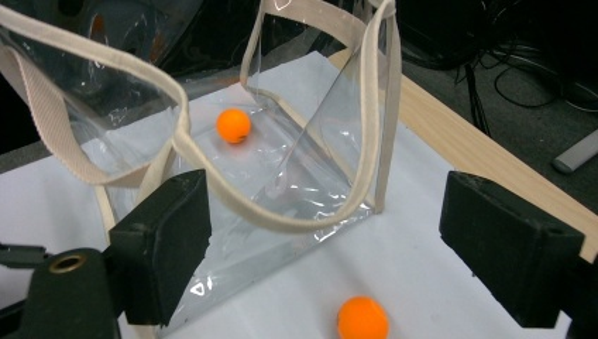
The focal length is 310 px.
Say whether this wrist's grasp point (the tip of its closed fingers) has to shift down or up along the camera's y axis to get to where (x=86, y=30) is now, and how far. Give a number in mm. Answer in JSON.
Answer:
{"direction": "up", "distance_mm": 116}

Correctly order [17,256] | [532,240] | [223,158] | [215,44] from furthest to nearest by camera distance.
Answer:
[223,158] > [215,44] > [17,256] > [532,240]

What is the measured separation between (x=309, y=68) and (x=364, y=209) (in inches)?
9.78

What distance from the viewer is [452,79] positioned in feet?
4.68

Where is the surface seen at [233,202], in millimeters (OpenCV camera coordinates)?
(-26, 13, 123)

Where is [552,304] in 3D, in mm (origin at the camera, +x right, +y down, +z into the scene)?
(56, 30, 67)

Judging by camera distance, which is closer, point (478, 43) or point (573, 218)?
point (573, 218)

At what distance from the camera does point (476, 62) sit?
1490 mm

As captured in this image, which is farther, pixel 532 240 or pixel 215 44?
pixel 215 44

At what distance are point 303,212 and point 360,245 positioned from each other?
66mm

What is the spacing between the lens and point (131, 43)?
267 mm

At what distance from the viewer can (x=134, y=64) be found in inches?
6.92

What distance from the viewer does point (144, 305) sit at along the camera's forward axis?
0.07 metres

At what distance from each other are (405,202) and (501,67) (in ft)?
5.05

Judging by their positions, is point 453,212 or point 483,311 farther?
point 483,311

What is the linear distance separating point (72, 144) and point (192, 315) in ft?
0.55

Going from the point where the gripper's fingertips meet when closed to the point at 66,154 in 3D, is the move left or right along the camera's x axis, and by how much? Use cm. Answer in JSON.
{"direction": "left", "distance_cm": 15.3}

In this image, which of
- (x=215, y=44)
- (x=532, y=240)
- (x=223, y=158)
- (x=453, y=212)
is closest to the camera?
(x=532, y=240)

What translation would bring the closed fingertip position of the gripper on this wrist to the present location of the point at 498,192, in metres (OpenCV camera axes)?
(0.043, 0.000, -0.034)

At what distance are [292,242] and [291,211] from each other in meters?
0.04

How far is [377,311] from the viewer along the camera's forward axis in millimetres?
232

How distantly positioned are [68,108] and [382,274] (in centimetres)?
30.0

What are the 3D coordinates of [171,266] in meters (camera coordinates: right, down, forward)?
(-0.029, 0.022, 0.071)

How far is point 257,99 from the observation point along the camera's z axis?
0.40 meters

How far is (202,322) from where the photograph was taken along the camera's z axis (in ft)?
0.86

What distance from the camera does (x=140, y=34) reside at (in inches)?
10.47

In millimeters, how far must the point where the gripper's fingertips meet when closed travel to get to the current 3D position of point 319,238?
204
